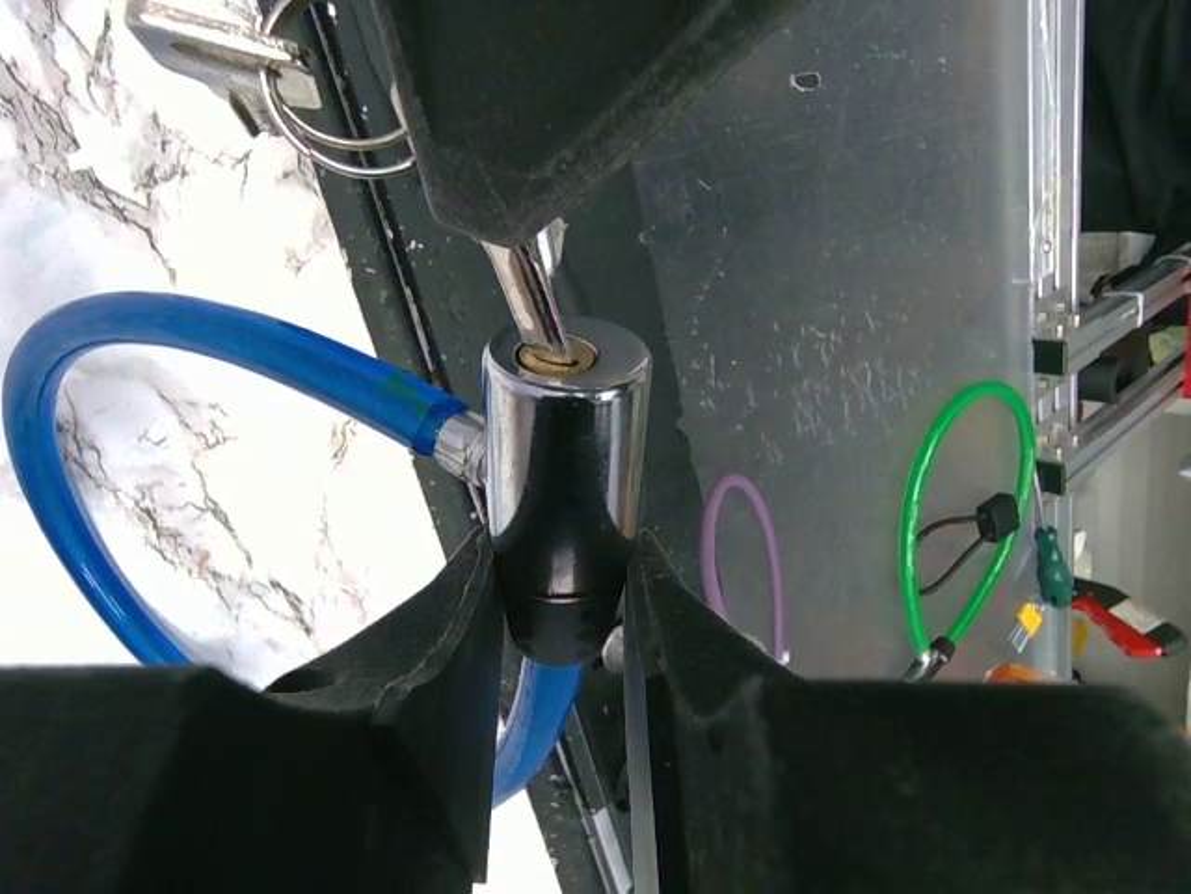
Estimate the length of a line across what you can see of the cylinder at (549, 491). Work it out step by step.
True size ≈ 2.4 cm
Endpoints: (486, 491), (641, 491)
Apparent size = 641 − 486 = 155 px
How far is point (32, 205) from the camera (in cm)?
23.3
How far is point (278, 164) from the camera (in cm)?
27.0
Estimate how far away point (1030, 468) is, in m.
0.638
